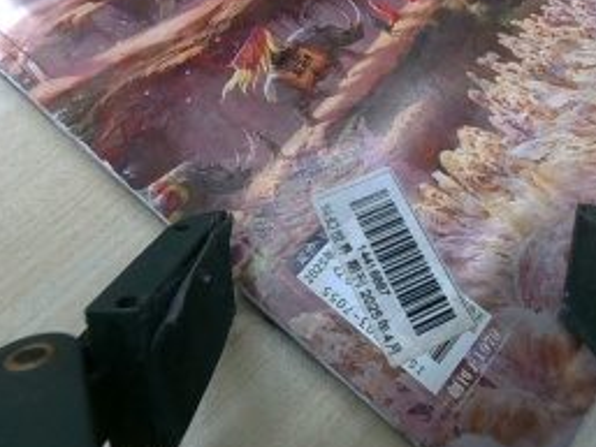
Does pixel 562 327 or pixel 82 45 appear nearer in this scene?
pixel 562 327

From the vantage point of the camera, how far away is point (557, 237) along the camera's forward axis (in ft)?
0.309

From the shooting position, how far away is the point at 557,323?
94 millimetres

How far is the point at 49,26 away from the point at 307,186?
8.7 cm

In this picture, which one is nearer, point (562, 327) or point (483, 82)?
point (562, 327)

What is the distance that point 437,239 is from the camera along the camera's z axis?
11.0 cm

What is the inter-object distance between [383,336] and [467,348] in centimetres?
1.8

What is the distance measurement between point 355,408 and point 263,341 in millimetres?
23

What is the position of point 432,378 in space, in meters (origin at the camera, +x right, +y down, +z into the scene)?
(0.027, 0.032, 0.101)

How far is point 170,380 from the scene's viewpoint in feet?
0.226

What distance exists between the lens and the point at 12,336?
0.112 m

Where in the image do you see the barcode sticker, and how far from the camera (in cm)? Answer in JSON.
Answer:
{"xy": [397, 262], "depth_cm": 10.9}

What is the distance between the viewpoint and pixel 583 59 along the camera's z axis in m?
0.128

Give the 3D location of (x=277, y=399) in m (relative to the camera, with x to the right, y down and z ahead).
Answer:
(-0.004, 0.035, 0.103)

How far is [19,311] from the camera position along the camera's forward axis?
4.51 inches

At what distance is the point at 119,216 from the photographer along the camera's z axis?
0.400 feet

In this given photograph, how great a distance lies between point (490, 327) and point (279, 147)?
6.4 centimetres

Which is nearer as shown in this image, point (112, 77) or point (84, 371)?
point (84, 371)
